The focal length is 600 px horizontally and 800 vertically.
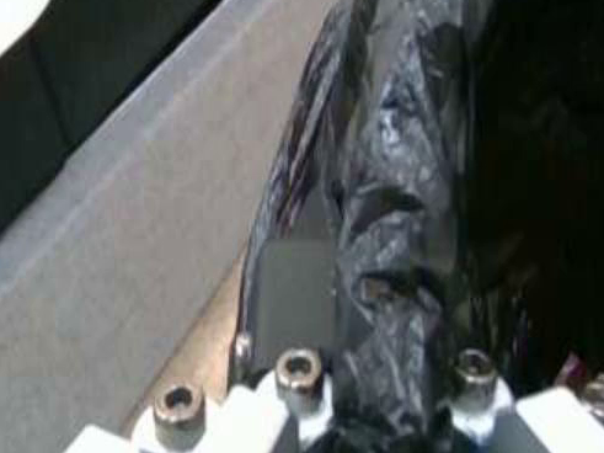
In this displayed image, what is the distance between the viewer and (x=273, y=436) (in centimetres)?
8.5

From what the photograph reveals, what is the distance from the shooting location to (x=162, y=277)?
1.834 ft

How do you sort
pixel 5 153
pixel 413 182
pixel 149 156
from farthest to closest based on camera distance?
pixel 149 156
pixel 5 153
pixel 413 182

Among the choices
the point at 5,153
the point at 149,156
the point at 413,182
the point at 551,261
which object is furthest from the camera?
the point at 149,156

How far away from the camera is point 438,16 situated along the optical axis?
4.39 inches

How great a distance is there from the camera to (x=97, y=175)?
48.6 centimetres

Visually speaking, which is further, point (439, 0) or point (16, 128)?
point (16, 128)

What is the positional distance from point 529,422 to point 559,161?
0.491ft

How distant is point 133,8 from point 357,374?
1.588 ft

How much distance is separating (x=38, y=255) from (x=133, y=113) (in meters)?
0.134

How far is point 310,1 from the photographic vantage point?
28.80 inches

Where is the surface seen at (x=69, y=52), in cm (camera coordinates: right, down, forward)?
(-18.3, -10.3, 47.2)

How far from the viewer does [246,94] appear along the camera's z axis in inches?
24.94

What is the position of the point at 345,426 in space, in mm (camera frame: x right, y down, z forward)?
(7, 24, 96)

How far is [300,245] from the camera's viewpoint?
11.9cm

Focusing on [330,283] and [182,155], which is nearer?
[330,283]

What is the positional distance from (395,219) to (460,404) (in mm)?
25

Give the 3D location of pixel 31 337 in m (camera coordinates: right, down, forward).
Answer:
(-0.201, 0.062, 0.444)

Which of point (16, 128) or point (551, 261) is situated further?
point (16, 128)

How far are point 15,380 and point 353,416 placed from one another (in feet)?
1.347

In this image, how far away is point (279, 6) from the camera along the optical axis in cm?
66.8

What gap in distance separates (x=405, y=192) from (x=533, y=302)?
152mm

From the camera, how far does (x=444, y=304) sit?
10.0 cm
